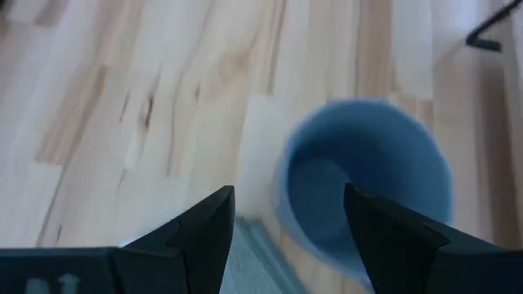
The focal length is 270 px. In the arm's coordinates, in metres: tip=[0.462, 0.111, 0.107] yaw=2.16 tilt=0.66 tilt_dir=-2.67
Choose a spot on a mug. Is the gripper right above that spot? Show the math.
Mug: pixel (364, 180)
Where the gripper would land: (264, 214)
Error right in the picture ≈ 0.073 m
Error up in the picture ≈ 0.025 m
Picture right, in the arm's axes = (cos(yaw), sin(yaw)) = (cos(2.16), sin(2.16)) = (-0.556, 0.831)
Picture up, in the arm's axes = (-sin(yaw), cos(yaw)) = (-0.831, -0.556)
Move = error right × picture right + error up × picture up = 0.073 × (-0.556, 0.831) + 0.025 × (-0.831, -0.556) = (-0.061, 0.047) m
Goal = tip + move = (0.462, 0.111) + (-0.061, 0.047) = (0.401, 0.158) m
Length of the move = √((-0.061)² + 0.047²) = 0.077 m
Lined up (within 0.02 m)? 0.077 ≥ 0.02, so no
